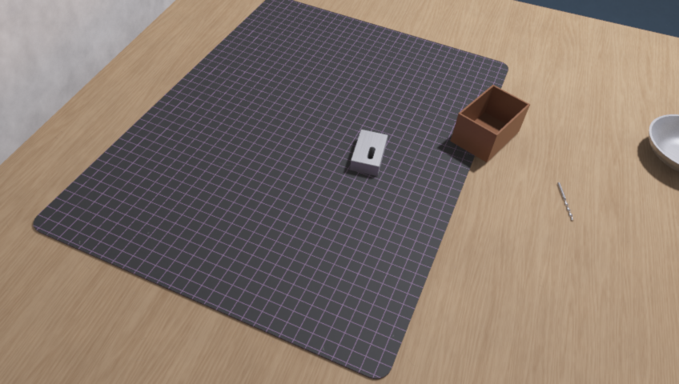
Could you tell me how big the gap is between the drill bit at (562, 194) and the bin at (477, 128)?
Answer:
9.0cm
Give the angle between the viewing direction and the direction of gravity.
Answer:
42°
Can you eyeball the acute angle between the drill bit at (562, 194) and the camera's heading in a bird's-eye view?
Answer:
6°
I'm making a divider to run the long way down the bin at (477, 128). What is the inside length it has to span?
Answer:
8.7cm
